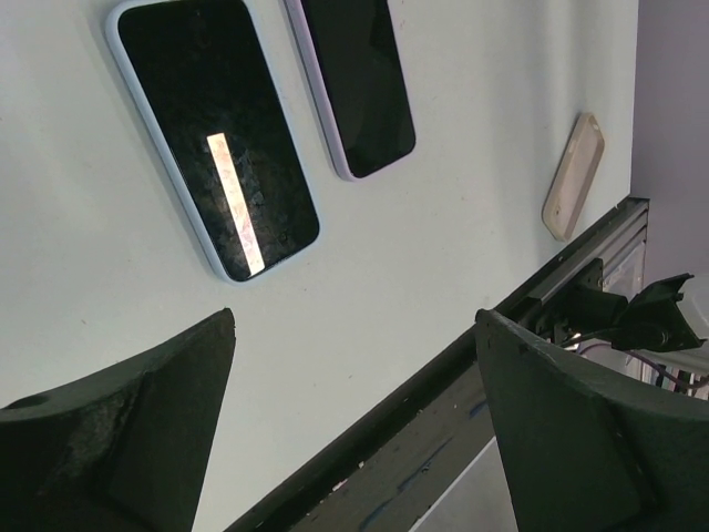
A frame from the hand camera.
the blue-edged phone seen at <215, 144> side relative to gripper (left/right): left
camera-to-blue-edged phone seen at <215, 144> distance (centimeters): 23
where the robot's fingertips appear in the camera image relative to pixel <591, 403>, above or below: above
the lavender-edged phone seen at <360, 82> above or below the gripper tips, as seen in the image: above
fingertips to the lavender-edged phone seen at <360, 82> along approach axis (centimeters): 19
